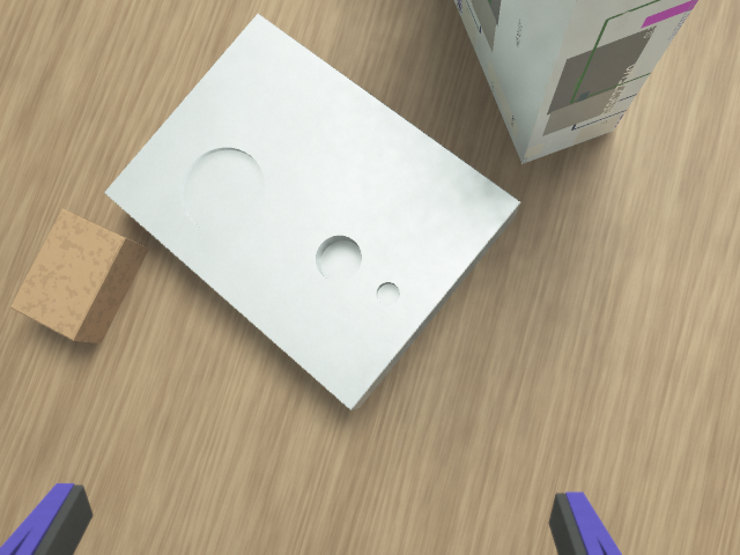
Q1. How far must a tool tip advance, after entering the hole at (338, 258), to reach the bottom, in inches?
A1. 0.5 inches.

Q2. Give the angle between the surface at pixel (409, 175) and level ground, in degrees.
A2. 0 deg.

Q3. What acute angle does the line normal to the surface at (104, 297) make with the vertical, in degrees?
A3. 90 deg.

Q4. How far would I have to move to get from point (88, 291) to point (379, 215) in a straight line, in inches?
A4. 6.3 inches.

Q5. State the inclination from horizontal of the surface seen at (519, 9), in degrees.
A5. 90 deg.

